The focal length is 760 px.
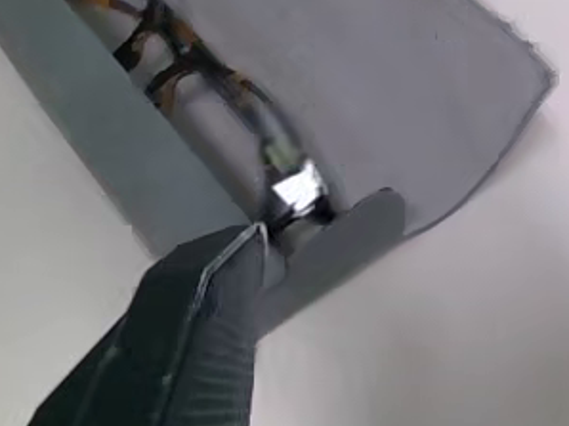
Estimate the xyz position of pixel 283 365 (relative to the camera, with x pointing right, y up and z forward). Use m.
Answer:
(0.000, -0.038, 0.188)

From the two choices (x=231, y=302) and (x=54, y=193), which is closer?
(x=231, y=302)

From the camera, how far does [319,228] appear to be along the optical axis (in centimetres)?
18.8

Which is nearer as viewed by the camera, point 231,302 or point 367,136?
point 231,302

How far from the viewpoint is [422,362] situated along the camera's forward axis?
7.53 inches

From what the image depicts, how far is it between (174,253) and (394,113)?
15.0 cm

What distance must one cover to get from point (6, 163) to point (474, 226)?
0.132 metres

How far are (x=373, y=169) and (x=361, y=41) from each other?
0.043 meters

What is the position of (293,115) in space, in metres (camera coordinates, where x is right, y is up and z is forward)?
(0.003, 0.030, 0.230)

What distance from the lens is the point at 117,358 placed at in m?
0.070

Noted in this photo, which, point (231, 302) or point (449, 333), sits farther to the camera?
point (449, 333)

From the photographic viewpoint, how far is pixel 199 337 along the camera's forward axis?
73mm

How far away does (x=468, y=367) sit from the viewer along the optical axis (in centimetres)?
19.0

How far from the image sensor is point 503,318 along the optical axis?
0.654ft

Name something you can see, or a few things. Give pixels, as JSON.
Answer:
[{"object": "glasses", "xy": [155, 41]}]

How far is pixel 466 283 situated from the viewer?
205mm

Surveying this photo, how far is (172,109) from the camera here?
0.216 metres

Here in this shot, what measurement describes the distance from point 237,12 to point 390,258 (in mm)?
99
